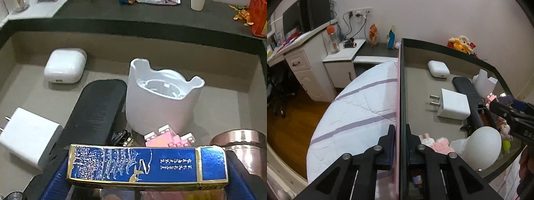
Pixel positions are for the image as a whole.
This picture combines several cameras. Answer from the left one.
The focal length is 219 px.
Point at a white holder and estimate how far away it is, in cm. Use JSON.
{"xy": [160, 98], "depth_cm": 14.7}
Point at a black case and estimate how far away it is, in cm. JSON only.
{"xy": [97, 112], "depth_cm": 17.6}
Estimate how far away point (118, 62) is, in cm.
22.8
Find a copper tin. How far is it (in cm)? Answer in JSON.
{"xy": [245, 147], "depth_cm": 13.0}
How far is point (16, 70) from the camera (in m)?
0.23
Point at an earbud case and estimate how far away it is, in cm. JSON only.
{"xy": [66, 64], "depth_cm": 20.9}
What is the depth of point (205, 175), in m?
0.09
